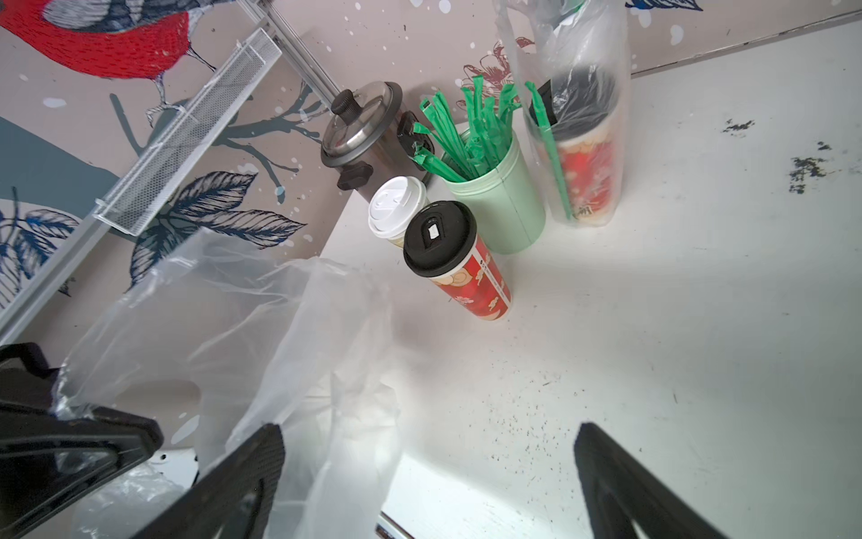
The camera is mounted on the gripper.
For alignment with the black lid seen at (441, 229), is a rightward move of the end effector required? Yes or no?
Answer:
Yes
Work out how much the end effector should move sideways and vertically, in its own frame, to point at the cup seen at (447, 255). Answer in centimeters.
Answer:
Move the gripper 1.7 cm right and 4.0 cm down.
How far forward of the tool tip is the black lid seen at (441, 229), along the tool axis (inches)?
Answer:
Looks like 9.5 in.
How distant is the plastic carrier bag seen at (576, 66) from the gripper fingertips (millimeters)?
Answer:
289 mm in a straight line.
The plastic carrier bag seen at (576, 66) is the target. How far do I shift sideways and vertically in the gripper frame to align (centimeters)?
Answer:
Go 12.1 cm right and 11.5 cm up.
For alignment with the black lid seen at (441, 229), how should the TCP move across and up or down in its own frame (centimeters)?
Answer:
Go 1.1 cm right and 2.3 cm down.
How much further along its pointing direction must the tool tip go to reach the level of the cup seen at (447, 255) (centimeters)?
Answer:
Approx. 21.7 cm.
